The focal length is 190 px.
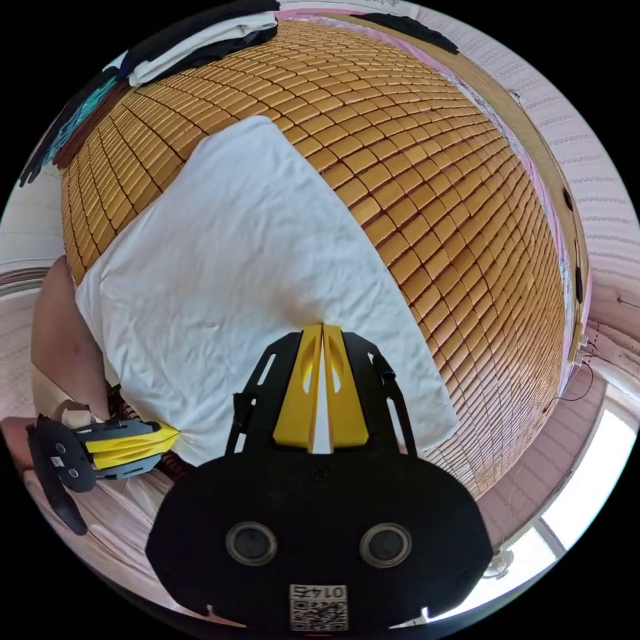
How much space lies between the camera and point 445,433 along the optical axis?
0.694 feet
